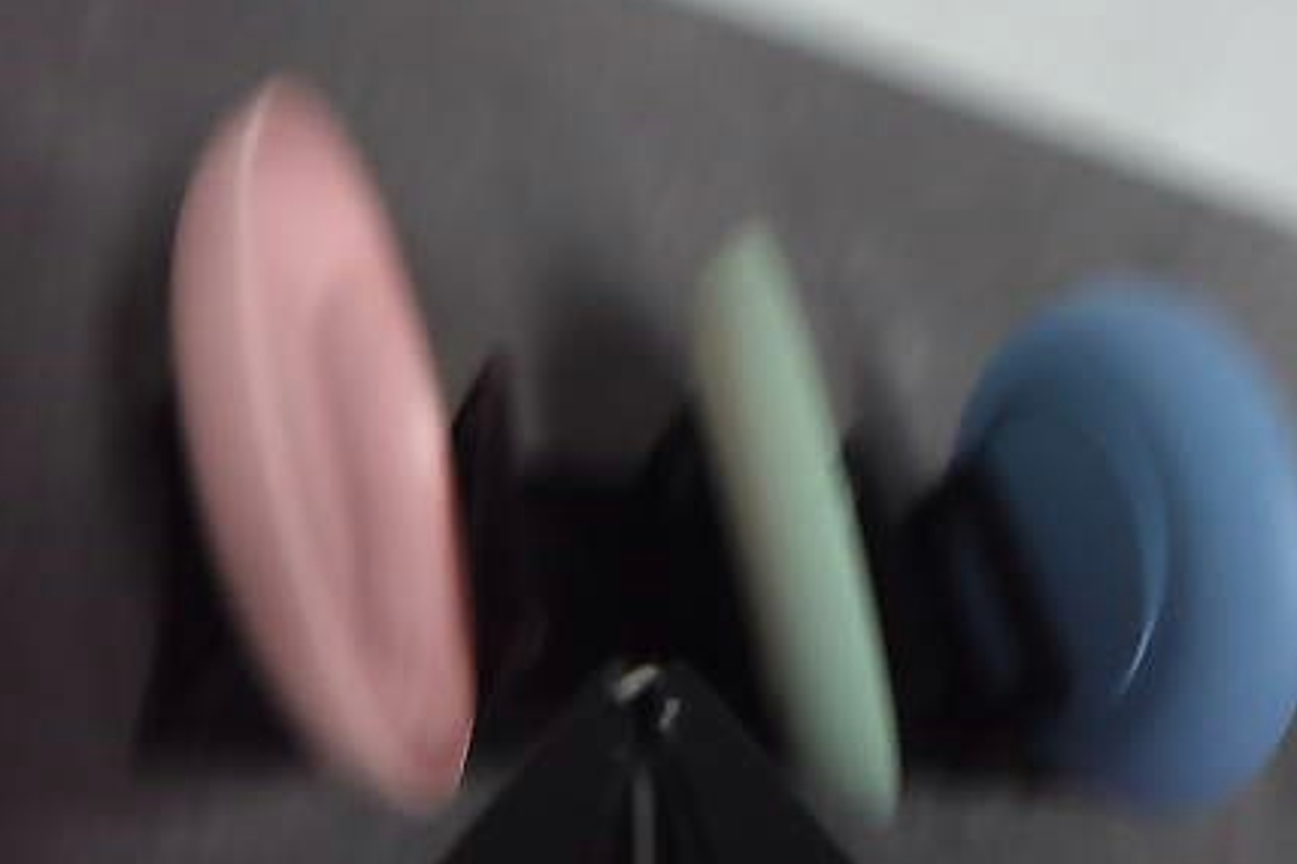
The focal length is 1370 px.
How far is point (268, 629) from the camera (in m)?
0.292
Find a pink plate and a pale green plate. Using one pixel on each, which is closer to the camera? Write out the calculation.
Pink plate: pixel (280, 432), depth ≈ 28.3 cm
Pale green plate: pixel (759, 386), depth ≈ 38.6 cm
Depths: 28.3 < 38.6
Answer: pink plate
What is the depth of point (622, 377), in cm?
58.8
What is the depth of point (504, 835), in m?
0.092
